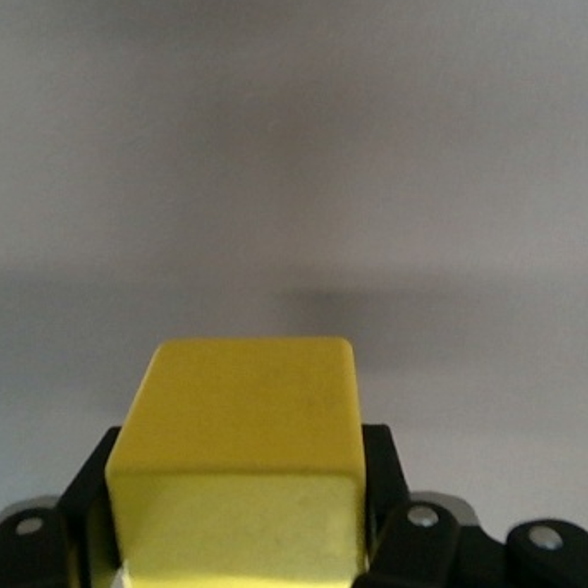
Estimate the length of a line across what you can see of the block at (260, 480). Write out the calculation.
True size ≈ 4.6 cm
Edges: (107, 480), (365, 480)
Apparent size = 365 − 107 = 258 px
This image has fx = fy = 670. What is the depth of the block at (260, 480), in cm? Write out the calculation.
Distance from the camera = focal length × true size / apparent size = 670 × 4.6 / 258 = 11.9 cm
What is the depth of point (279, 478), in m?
0.118
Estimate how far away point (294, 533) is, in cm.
12.1
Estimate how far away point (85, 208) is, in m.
0.187
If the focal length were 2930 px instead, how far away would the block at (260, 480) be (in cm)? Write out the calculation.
Distance from the camera = focal length × true size / apparent size = 2930 × 4.6 / 258 = 52.2 cm
